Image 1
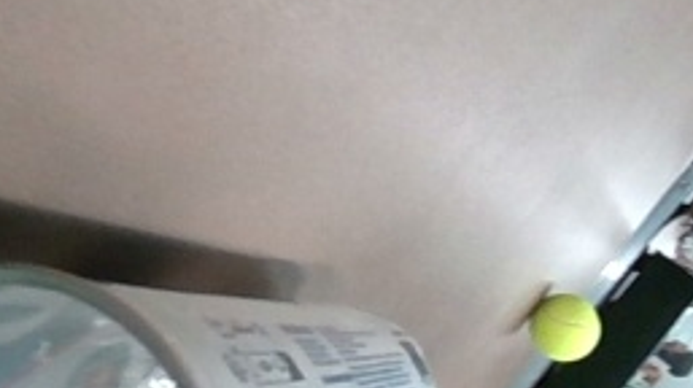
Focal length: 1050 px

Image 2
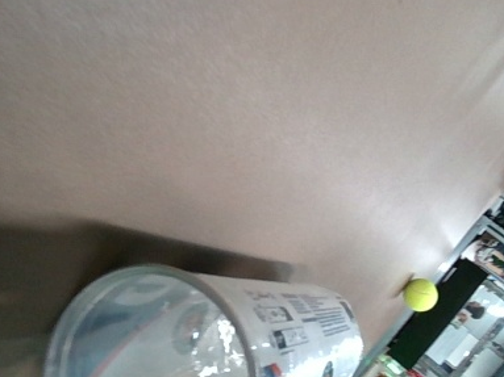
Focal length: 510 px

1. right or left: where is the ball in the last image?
Right
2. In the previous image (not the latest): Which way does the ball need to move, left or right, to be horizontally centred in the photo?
Left
